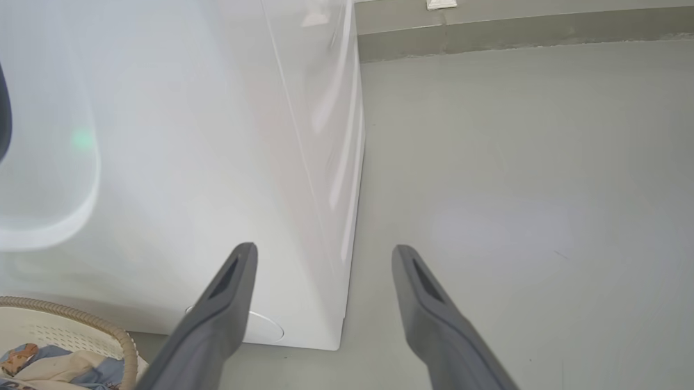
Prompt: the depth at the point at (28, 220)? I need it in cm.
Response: 26.3 centimeters

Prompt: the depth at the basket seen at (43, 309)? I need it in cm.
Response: 32.1 centimeters

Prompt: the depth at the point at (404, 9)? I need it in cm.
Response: 88.8 centimeters

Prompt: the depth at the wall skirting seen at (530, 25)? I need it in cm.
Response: 79.2 centimeters

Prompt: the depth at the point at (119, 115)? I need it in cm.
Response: 15.7 centimeters

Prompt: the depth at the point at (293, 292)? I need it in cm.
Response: 26.7 centimeters

